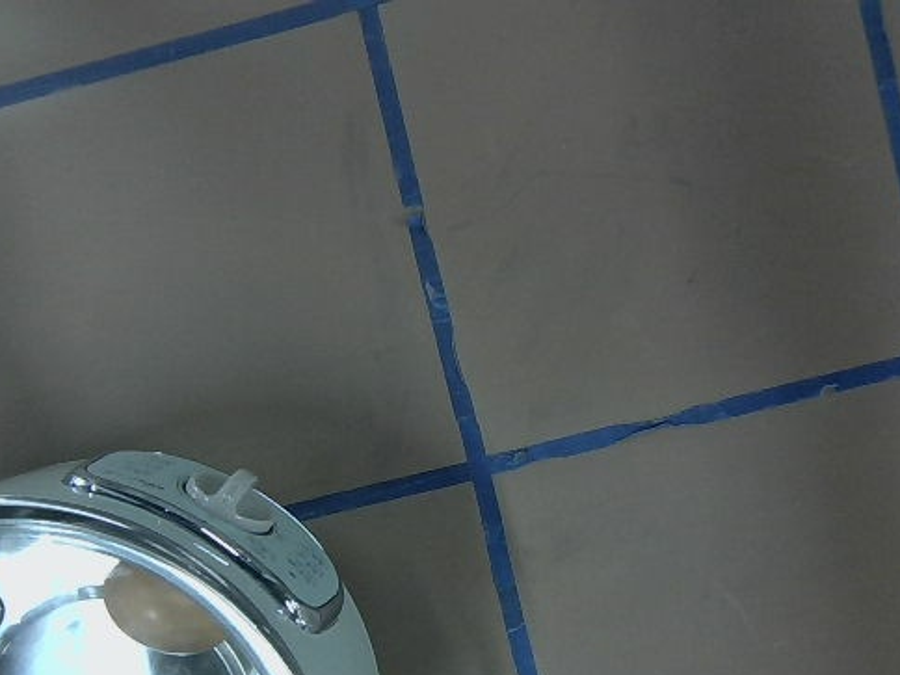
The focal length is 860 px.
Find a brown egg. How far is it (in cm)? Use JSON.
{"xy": [147, 608], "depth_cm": 36.6}
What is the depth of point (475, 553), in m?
0.432
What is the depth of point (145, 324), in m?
0.431
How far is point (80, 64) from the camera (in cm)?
42.4
